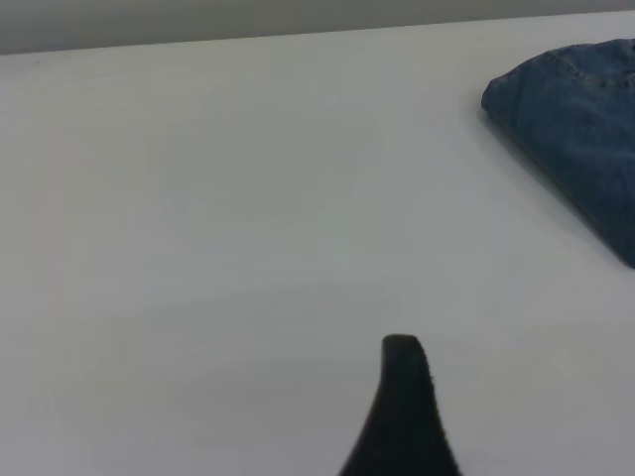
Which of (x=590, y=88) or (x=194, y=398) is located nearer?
(x=194, y=398)

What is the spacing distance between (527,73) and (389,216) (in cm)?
20.3

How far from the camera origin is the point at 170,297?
0.504 m

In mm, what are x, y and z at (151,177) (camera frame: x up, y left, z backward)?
(67, 167, -589)

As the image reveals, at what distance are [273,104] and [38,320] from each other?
1.052 ft

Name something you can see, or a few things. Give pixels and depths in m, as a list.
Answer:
- pants [584,128]: 0.550 m

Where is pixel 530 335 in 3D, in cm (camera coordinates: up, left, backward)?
(-7.0, -16.1, -47.7)

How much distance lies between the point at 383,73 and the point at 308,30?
0.146m

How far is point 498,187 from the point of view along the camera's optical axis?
57.6 cm

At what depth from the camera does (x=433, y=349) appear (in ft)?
1.543

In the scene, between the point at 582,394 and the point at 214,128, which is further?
the point at 214,128

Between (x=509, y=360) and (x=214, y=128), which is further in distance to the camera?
(x=214, y=128)

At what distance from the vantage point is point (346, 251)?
53.1cm

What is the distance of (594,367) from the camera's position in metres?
0.460

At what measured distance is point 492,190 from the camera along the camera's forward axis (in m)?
0.573

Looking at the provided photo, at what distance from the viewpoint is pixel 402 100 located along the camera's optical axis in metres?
0.657

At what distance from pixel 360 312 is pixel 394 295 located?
0.033 m

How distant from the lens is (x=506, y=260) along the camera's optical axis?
0.522 metres
